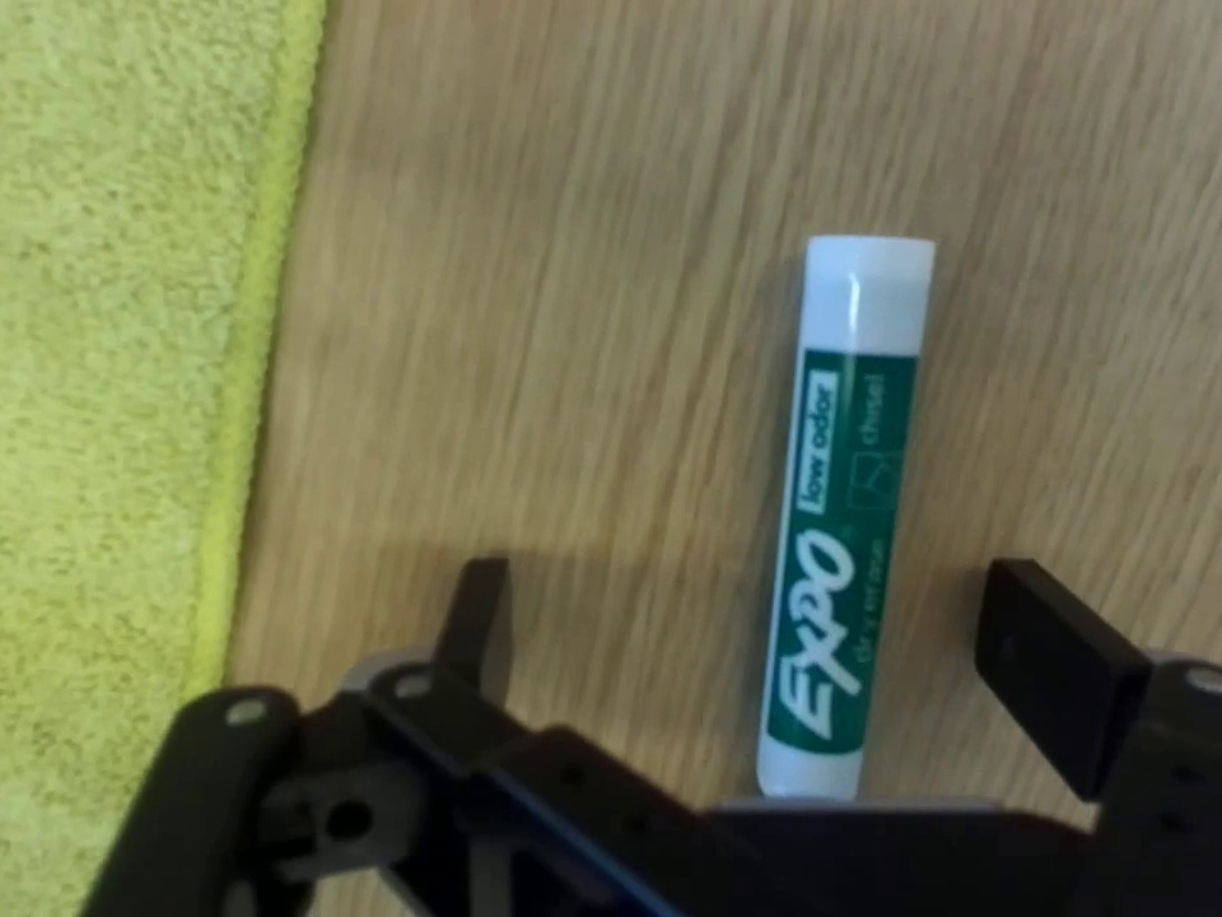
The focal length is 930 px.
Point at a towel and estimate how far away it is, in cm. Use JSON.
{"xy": [12, 383], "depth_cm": 14.7}
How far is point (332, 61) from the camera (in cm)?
14.2
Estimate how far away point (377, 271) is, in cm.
14.9
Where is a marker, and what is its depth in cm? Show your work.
Position in the image: (849, 510)
Endpoints: (780, 509), (895, 525)
Size in the image = √((895 - 780)² + (525 - 509)²) = 116 px
Real size ≈ 1.7 cm
Depth = focal length × real size / size in the image = 930 × 1.7 / 116 = 13.6 cm
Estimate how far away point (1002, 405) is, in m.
0.157
